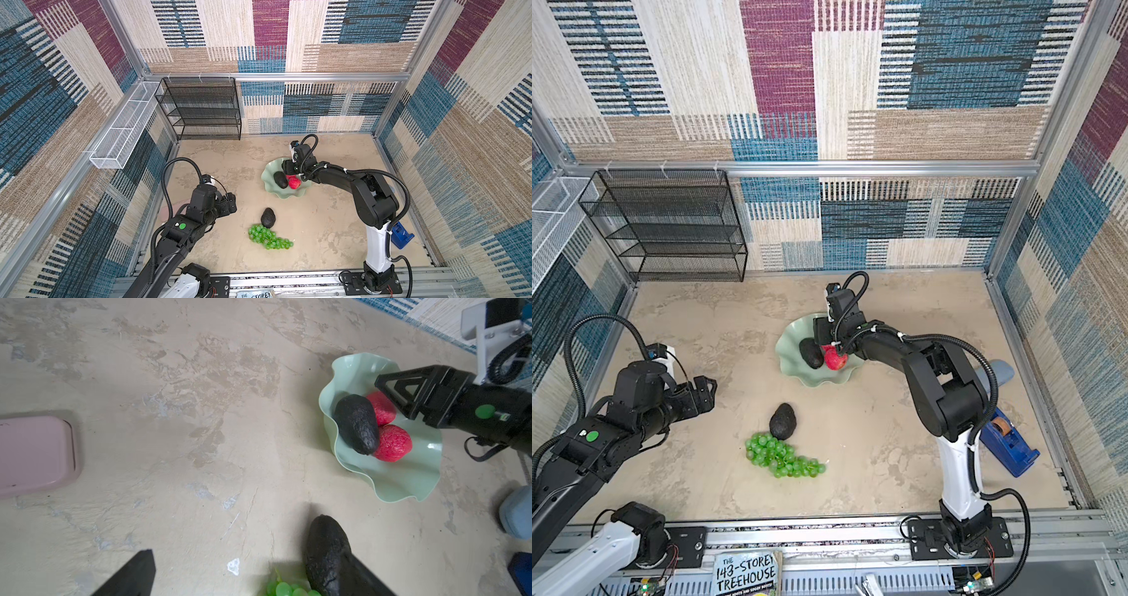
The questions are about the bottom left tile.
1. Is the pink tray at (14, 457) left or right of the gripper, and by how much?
210 millimeters to the left
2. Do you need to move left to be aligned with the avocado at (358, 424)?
No
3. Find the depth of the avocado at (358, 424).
317 millimeters
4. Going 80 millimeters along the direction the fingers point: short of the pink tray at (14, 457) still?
Yes
